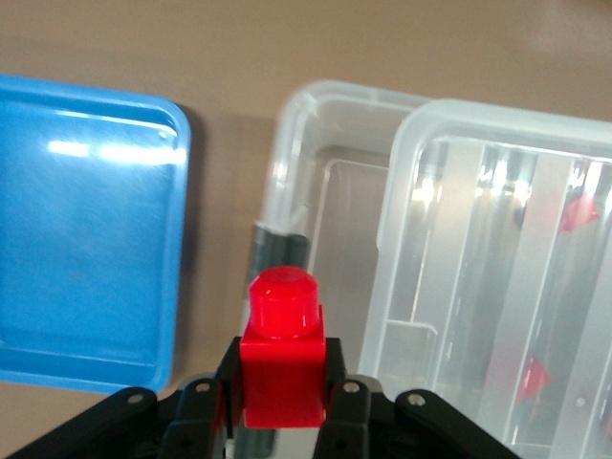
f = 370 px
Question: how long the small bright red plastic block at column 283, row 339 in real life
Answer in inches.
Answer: Around 2.3 in, longest side.

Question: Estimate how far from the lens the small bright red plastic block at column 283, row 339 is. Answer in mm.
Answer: Somewhere near 132 mm.

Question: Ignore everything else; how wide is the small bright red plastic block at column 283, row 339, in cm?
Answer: About 3.0 cm.

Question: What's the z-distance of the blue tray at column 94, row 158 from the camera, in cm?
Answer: The blue tray at column 94, row 158 sits about 40.4 cm away.

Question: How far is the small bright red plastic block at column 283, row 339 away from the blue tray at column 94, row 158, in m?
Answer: It's about 0.374 m.

